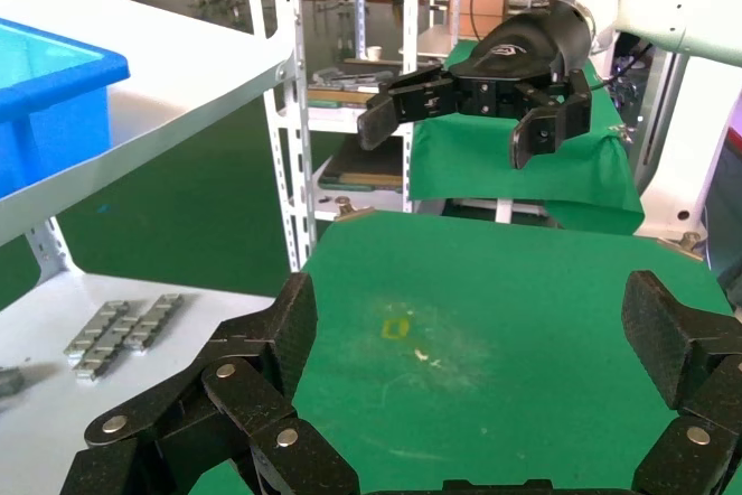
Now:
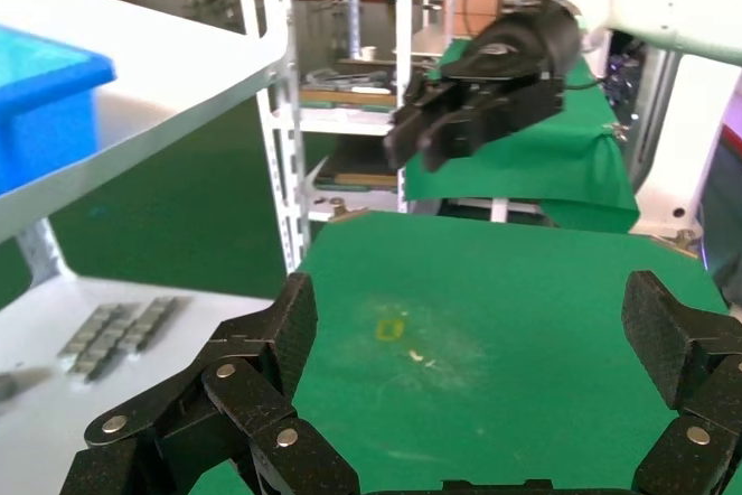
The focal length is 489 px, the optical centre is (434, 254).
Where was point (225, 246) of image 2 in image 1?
[230, 246]
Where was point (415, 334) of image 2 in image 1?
[421, 333]
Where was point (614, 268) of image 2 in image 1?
[617, 269]
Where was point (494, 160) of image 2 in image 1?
[498, 161]
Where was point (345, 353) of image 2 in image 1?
[348, 350]
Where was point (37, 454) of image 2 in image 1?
[44, 447]
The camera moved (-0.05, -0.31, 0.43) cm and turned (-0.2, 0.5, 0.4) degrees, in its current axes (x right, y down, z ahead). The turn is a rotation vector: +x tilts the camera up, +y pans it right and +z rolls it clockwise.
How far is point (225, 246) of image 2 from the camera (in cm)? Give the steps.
Same point in image 1: (230, 246)
Lens distortion: small
Without the rotation = (230, 246) rotated by (0.2, -0.5, -0.4) degrees = (225, 246)
Parallax in x = 225 − 225 = 0 px, too small to triangulate
Estimated depth ≈ 222.9 cm
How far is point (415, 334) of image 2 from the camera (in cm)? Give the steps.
Same point in image 1: (421, 333)
Lens distortion: small
Without the rotation = (421, 333) rotated by (0.2, -0.5, -0.4) degrees = (417, 331)
Parallax in y = 331 − 334 = -3 px, too small to triangulate
Estimated depth ≈ 60.7 cm
